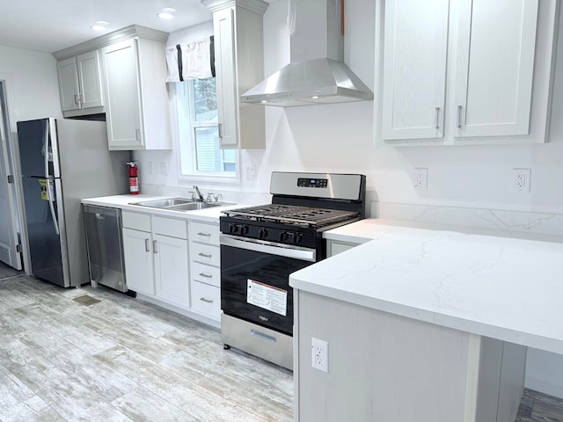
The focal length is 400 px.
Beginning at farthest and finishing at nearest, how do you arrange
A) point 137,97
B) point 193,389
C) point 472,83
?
point 137,97, point 193,389, point 472,83

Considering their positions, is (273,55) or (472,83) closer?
(472,83)

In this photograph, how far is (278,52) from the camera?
303 cm

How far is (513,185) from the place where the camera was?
2166 mm

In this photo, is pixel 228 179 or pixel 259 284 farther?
pixel 228 179

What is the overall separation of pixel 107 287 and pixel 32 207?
1098 millimetres

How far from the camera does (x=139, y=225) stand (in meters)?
3.37

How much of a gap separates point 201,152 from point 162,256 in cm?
111

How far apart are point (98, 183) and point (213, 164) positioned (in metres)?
1.23

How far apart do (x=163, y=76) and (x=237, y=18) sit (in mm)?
1199

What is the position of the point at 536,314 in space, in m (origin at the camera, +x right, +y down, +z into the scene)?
(0.65, 0.26, 1.03)

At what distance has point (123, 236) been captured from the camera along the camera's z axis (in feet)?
11.7

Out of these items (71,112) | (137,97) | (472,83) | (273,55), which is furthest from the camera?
(71,112)

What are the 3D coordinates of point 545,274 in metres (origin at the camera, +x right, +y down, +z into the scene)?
(0.90, 0.22, 1.37)

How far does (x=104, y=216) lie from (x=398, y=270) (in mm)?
3064

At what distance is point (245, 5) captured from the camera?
2904 mm

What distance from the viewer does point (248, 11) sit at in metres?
2.95

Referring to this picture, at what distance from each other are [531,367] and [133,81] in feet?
12.1

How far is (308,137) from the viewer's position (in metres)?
2.96

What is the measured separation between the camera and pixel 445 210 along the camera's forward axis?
2400 millimetres

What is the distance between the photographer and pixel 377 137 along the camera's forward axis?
2250 mm

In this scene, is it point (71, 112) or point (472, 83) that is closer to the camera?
point (472, 83)

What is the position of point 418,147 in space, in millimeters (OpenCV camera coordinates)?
(833, -388, 2457)
